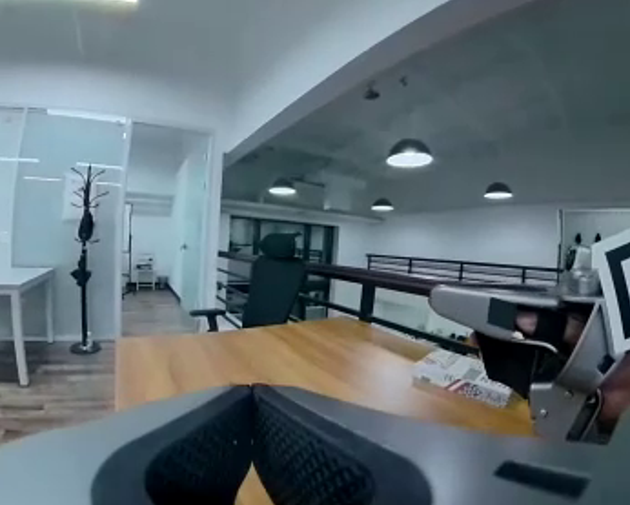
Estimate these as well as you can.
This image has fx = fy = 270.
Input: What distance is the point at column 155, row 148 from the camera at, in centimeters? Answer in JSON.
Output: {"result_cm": 316.9}
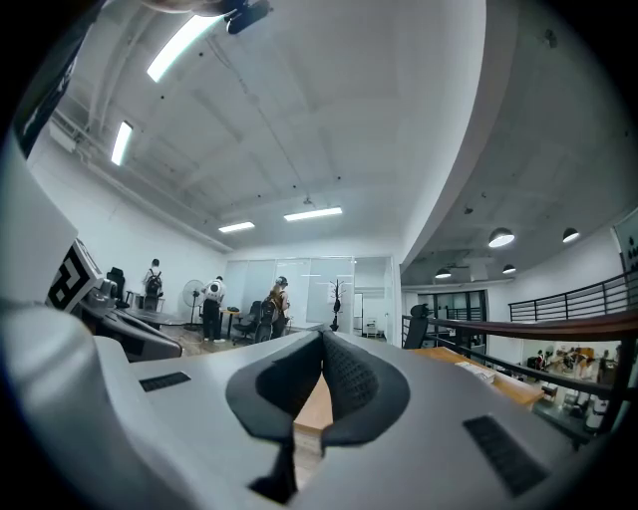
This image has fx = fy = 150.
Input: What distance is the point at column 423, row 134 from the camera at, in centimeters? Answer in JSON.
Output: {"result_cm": 139.9}
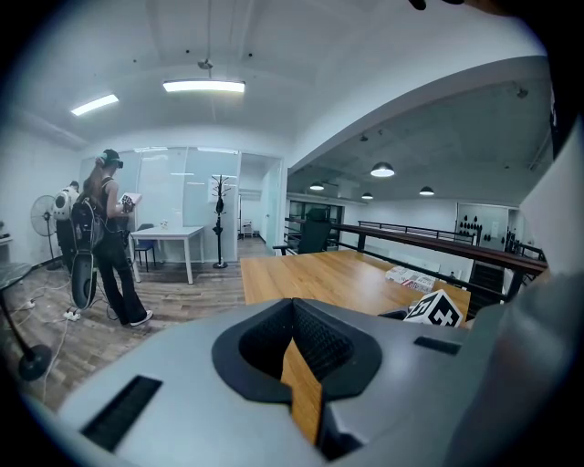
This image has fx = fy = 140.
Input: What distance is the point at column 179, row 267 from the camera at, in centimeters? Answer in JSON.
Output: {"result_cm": 238.9}
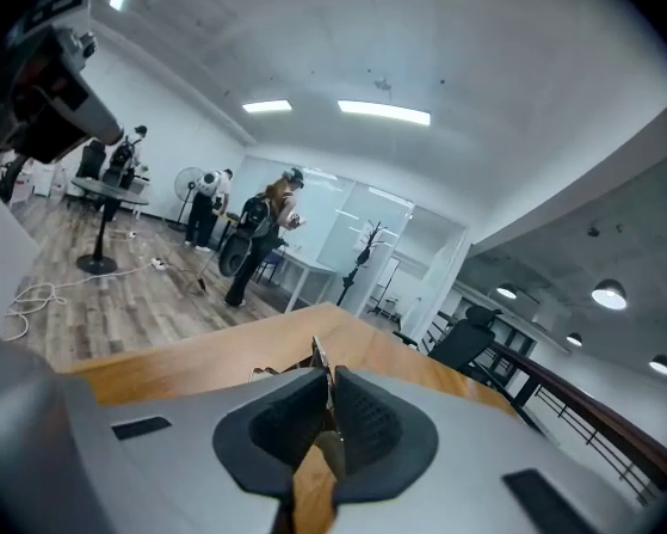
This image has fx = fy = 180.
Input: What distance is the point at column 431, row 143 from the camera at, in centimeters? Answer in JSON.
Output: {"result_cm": 280.4}
